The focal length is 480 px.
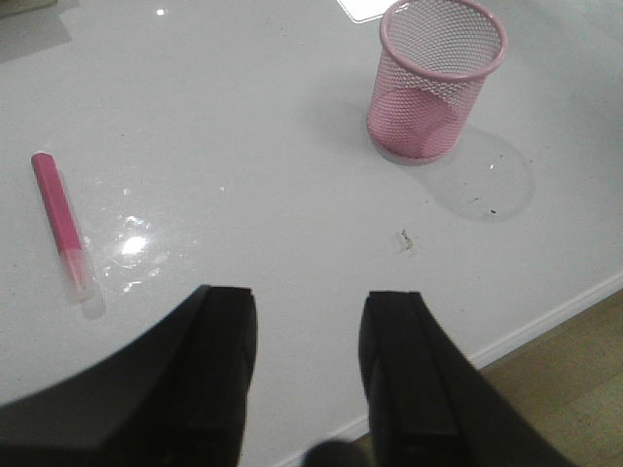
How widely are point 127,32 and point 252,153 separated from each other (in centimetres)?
19.5

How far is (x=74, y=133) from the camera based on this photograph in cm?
40.7

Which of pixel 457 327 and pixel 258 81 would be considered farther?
pixel 258 81

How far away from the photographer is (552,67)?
18.26 inches

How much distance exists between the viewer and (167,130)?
1.352 feet

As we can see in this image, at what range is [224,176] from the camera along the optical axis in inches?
15.36

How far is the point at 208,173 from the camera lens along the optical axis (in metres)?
0.391

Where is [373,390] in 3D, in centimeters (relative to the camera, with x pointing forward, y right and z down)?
(9.6, 1.2, 3.6)

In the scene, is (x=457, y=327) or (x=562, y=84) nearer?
(x=457, y=327)

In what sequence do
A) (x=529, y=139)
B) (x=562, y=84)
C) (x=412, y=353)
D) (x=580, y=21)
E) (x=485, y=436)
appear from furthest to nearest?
(x=580, y=21) > (x=562, y=84) > (x=529, y=139) > (x=412, y=353) > (x=485, y=436)

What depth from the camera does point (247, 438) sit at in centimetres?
29.3

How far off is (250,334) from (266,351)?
0.744 ft

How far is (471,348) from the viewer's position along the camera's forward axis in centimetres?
32.5

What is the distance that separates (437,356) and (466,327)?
262 millimetres

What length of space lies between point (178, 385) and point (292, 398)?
24.1 cm

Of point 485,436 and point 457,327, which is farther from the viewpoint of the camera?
point 457,327

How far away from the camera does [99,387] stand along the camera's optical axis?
0.242ft

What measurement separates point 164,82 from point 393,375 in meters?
0.413

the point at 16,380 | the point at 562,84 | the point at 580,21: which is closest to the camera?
the point at 16,380

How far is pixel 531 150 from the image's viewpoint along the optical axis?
0.412 metres

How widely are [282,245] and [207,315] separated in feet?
0.843

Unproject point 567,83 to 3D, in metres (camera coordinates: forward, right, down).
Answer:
(0.454, 0.240, -0.121)

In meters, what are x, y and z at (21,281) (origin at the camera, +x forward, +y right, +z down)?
(0.339, -0.205, 0.049)
